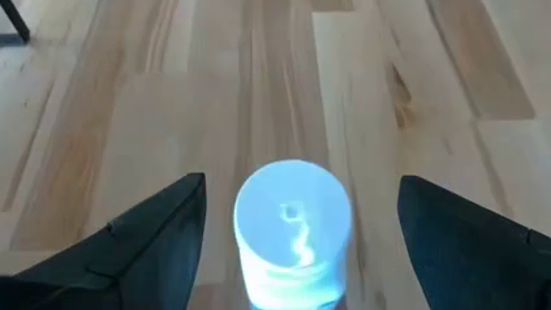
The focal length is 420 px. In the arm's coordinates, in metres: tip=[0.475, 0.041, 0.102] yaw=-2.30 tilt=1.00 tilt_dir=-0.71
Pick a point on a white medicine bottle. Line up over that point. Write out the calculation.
White medicine bottle: pixel (291, 242)
Spot straight below the gripper: (307, 239)
Offset right in the picture ≈ -0.006 m
Offset up in the picture ≈ -0.001 m
Picture right, in the arm's axes = (cos(yaw), sin(yaw)) = (cos(-2.30), sin(-2.30)) = (-0.666, -0.746)
Picture up, in the arm's axes = (-sin(yaw), cos(yaw)) = (0.746, -0.666)
Move = offset right × picture right + offset up × picture up = -0.006 × (-0.666, -0.746) + (-0.001) × (0.746, -0.666) = (0.003, 0.005) m
Goal = tip + move = (0.475, 0.041) + (0.003, 0.005) = (0.478, 0.046) m
Distance to move = √(0.003² + 0.005²) = 0.006 m
Lined up before the move (within 0.02 m)? 0.006 < 0.02, so yes
